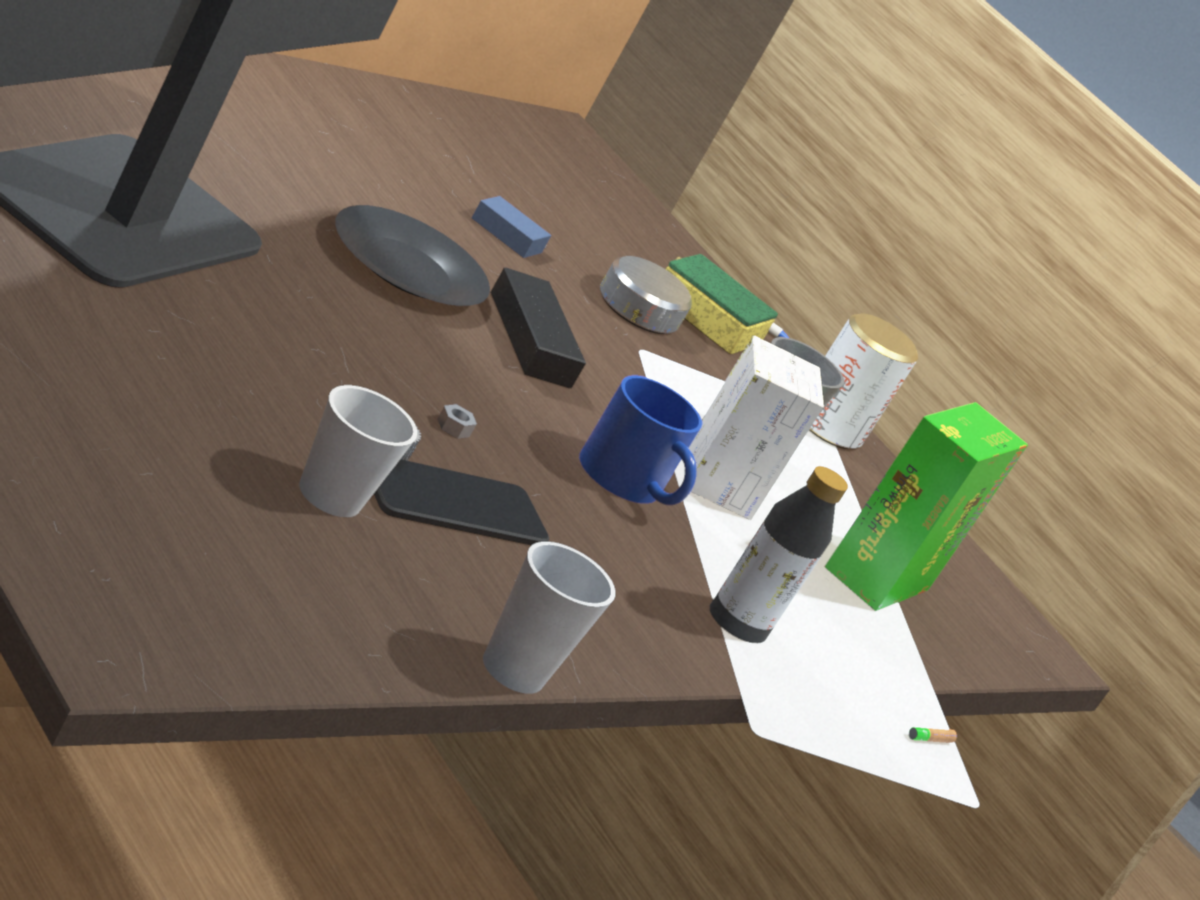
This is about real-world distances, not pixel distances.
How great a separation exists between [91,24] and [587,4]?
3.021ft

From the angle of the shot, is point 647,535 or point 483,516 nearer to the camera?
point 483,516

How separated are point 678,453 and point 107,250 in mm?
480

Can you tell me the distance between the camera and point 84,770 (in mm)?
2855

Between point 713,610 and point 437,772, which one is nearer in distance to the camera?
point 713,610

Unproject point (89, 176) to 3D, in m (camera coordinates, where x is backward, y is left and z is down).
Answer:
(-2.030, 0.415, -0.222)

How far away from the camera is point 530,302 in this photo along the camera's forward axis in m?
2.196

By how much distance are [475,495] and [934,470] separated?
1.299 feet

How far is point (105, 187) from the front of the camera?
202.8 cm

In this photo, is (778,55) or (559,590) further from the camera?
(778,55)

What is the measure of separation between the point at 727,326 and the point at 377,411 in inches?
25.28

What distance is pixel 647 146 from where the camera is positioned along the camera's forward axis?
5.476 metres

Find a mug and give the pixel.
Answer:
[643,442]

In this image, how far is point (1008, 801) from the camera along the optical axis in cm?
256.5

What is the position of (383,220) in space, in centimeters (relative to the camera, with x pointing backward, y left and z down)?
(-223.4, 19.4, -20.5)

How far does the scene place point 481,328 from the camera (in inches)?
85.76

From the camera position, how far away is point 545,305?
7.238 ft

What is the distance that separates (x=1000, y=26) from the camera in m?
2.624
